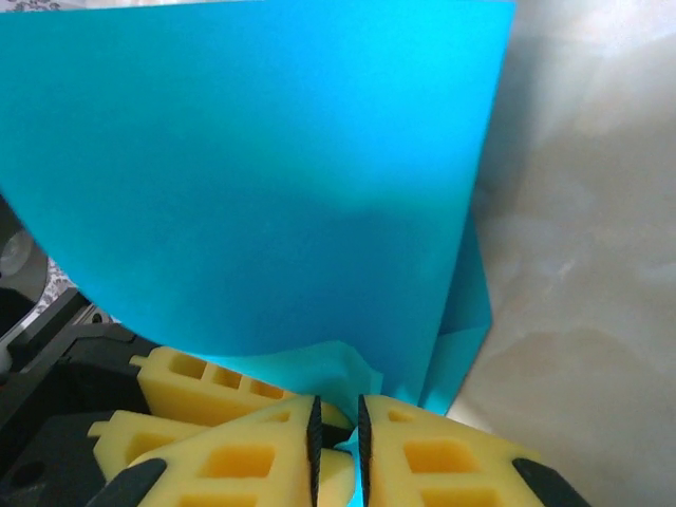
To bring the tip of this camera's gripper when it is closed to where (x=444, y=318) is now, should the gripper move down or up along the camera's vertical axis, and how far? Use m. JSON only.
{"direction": "up", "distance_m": 0.021}

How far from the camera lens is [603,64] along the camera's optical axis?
0.067 m

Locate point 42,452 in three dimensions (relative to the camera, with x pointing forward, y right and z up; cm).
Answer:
(9.1, -6.5, -4.3)

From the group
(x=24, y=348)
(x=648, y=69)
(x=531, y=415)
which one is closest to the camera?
(x=648, y=69)

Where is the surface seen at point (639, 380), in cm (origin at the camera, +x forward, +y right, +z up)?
(6.7, 4.9, -2.0)

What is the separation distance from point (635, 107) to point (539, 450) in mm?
65

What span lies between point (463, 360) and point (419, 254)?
2.9 cm

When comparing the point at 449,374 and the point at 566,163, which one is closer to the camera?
the point at 566,163

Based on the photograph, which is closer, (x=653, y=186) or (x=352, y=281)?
(x=653, y=186)

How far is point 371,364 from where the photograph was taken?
0.321 feet

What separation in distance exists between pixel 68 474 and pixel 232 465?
4.2 cm

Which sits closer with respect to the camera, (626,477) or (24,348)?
(626,477)

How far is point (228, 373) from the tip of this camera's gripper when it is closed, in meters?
0.045

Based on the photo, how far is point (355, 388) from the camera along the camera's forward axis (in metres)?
0.100

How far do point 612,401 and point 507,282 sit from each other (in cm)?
2.7

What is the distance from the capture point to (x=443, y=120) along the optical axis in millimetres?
72

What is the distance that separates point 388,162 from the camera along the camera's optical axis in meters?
0.074

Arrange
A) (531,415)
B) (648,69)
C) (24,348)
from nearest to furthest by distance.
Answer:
1. (648,69)
2. (531,415)
3. (24,348)

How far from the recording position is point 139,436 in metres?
0.096

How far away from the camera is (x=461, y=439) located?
0.069 meters

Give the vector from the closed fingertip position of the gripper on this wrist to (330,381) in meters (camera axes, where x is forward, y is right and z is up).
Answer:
(0.004, -0.003, 0.006)

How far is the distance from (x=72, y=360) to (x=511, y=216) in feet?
0.376

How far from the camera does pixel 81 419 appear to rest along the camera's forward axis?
3.83 inches

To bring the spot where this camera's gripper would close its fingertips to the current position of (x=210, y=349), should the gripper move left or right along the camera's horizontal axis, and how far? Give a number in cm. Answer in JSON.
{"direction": "left", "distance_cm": 2.7}

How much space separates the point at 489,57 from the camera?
0.068 meters

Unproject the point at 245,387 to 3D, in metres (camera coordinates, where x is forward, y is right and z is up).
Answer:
(0.118, -0.026, -0.037)

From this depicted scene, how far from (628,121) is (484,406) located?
0.205ft
